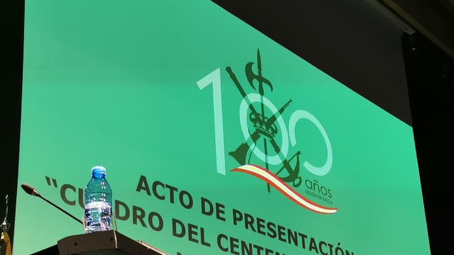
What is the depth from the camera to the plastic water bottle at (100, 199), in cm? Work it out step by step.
Opposite edges: (98, 165), (98, 231)
Actual size parallel to the image plane ≈ 14.6 cm
Apparent size = 231 − 165 = 66 px
Focal length ≈ 850 px
Depth = focal length × actual size ÷ apparent size = 850 × 14.6 ÷ 66 = 188.0 cm
